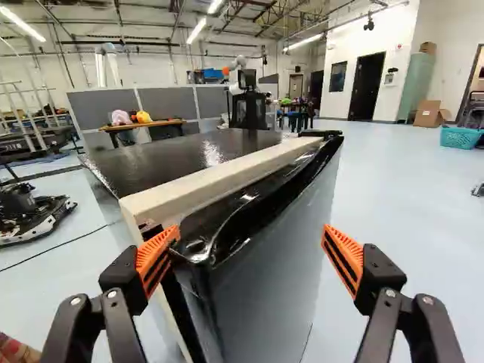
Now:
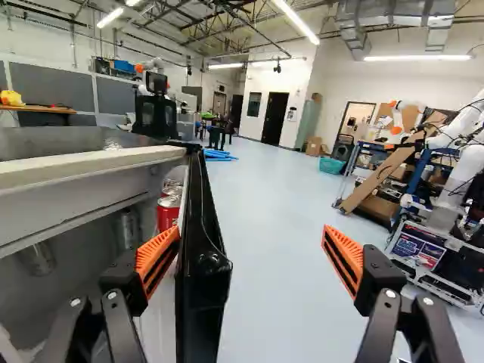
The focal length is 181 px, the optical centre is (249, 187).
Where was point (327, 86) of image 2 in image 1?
[443, 30]
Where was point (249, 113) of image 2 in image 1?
[331, 89]
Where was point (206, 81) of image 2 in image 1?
[281, 66]
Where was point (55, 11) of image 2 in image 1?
[156, 39]
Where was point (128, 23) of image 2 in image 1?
[209, 31]
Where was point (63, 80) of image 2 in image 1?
[173, 96]
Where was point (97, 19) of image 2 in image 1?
[186, 36]
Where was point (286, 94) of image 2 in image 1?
[382, 54]
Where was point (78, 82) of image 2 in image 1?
[183, 95]
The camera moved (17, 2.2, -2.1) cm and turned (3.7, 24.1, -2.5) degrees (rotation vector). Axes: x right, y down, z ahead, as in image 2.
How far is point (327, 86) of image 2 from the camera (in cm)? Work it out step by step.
Match in image 1: (443, 30)
Lens distortion: too large to triangulate
Depth ≈ 603.5 cm
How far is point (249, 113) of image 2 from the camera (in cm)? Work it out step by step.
Match in image 1: (331, 89)
Lens distortion: small
Corrected for the turn = (331, 89) rotated by (-3.7, -24.1, 2.5) degrees = (252, 113)
Shift in x = 252 - 249 = 3 px, too small to triangulate
Depth ≈ 759.9 cm
